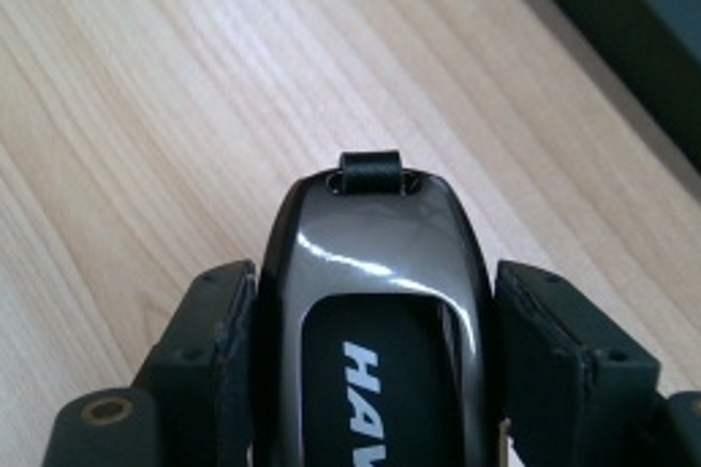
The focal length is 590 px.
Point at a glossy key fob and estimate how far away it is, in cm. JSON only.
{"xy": [376, 389], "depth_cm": 8.6}
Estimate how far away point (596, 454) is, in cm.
7.2
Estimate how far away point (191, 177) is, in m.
0.185
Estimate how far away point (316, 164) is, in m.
0.186
